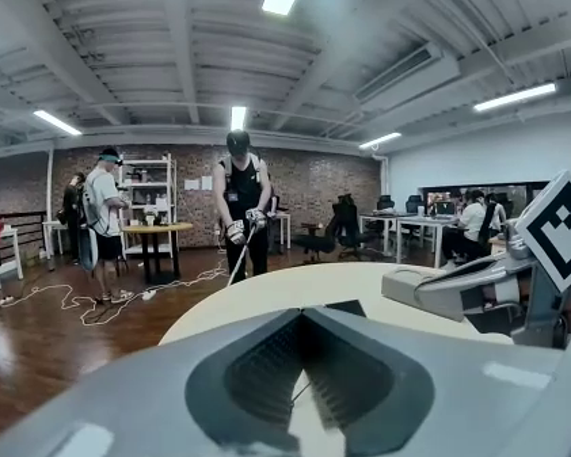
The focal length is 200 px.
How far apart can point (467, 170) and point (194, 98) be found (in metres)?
5.339

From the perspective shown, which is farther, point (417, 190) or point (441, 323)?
point (417, 190)

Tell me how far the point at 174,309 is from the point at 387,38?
3.697 m

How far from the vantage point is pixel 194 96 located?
259.4 cm

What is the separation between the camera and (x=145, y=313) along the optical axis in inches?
66.98

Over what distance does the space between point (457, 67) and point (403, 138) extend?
2.789 meters

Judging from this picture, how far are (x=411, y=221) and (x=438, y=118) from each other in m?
2.739

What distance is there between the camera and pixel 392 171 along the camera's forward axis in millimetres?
5121

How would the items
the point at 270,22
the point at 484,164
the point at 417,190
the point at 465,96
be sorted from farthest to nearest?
the point at 417,190, the point at 484,164, the point at 465,96, the point at 270,22

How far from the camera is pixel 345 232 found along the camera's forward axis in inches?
121.13

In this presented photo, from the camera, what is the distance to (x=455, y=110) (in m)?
2.904

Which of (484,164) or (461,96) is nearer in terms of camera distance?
(461,96)

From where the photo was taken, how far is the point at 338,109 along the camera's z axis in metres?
3.596

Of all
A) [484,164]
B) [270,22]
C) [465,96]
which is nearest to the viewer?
[270,22]

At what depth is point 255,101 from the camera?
3361 mm

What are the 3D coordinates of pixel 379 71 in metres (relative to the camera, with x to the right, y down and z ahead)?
(1.316, -2.221, 2.241)

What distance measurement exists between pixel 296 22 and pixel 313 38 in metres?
0.328

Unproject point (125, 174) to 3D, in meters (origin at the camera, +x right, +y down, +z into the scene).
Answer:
(-3.099, -0.978, 3.322)

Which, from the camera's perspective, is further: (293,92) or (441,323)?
(293,92)

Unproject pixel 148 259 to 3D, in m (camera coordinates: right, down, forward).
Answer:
(-1.805, 0.438, 2.450)

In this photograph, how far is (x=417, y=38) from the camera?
148.0cm

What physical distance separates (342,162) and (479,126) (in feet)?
10.847

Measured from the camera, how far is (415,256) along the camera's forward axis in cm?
324.8
